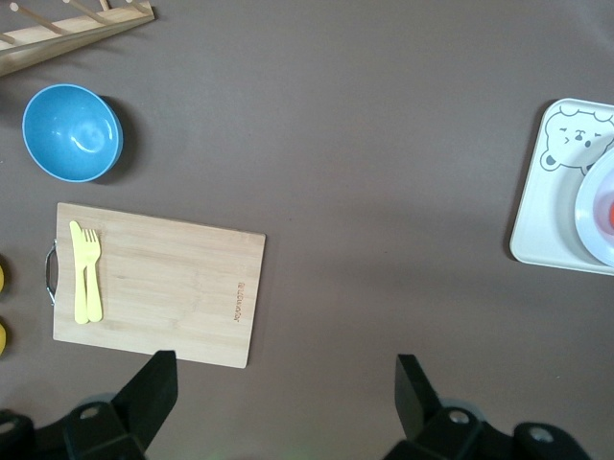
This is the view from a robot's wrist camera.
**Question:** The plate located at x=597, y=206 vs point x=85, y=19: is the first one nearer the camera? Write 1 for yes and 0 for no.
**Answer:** 0

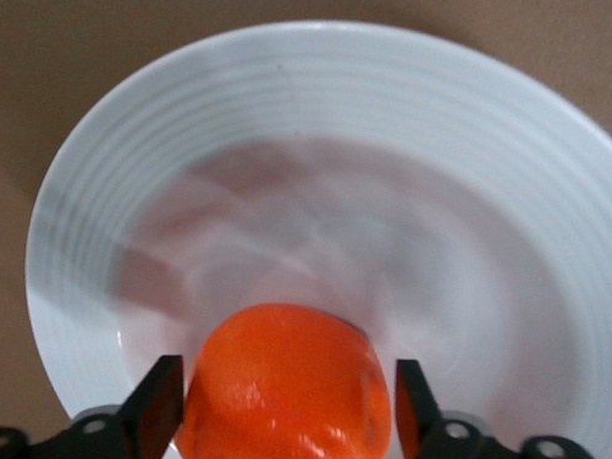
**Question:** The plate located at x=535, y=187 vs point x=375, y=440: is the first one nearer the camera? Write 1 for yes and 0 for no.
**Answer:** 1

